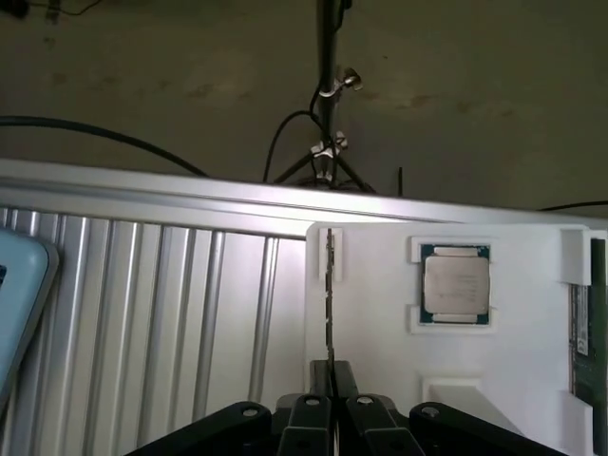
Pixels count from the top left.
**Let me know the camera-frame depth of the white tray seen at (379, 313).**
approximately 25.8 cm

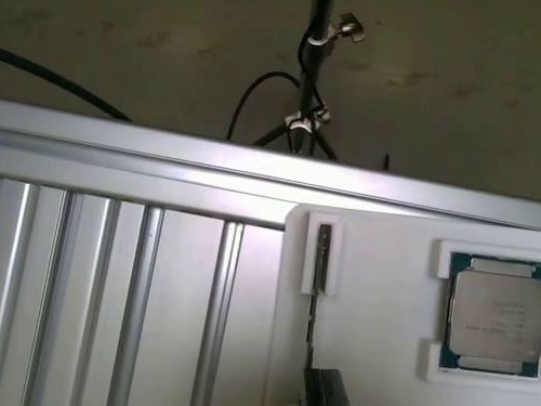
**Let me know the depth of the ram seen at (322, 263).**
approximately 18.0 cm

